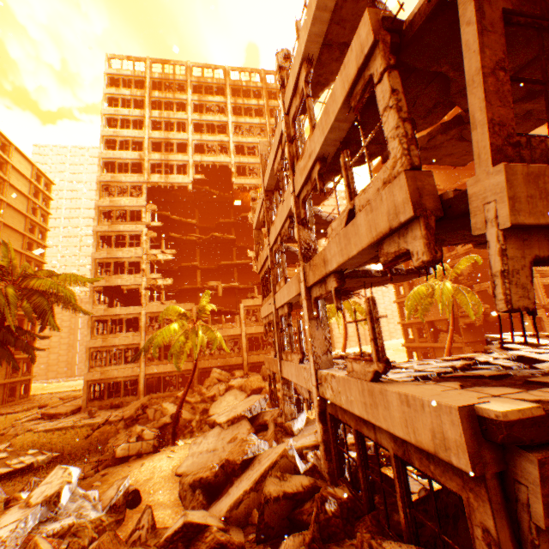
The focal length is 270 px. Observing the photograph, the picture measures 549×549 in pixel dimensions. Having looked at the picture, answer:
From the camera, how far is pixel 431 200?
3.73 m

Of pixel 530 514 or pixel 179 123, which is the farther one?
pixel 179 123

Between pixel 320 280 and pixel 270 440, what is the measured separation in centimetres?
772

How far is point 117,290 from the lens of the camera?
31797 millimetres

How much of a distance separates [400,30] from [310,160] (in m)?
3.25

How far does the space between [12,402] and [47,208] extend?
3108 centimetres

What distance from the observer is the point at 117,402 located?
25391 mm

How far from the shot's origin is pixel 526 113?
630 cm

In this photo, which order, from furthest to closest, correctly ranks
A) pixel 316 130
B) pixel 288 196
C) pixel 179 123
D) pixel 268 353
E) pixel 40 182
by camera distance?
pixel 40 182
pixel 179 123
pixel 268 353
pixel 288 196
pixel 316 130

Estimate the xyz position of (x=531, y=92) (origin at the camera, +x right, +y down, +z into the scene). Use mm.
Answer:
(5239, -3717, 5598)

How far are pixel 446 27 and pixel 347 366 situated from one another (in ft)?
19.8

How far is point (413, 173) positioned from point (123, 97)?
41.8 m

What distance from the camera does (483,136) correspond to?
311 centimetres

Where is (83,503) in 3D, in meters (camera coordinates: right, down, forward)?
(-5.57, 6.69, 8.01)

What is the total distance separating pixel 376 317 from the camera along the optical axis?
494cm

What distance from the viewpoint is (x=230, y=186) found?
40000mm

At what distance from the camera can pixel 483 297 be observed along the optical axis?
103 ft

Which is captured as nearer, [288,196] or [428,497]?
[428,497]

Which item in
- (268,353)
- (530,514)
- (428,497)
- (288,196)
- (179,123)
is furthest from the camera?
(179,123)

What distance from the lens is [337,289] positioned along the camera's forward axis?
6.52 meters

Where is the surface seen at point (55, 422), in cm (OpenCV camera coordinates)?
(-1755, 1185, 2198)

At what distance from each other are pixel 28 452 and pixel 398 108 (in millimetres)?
23834

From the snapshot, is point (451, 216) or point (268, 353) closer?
point (451, 216)
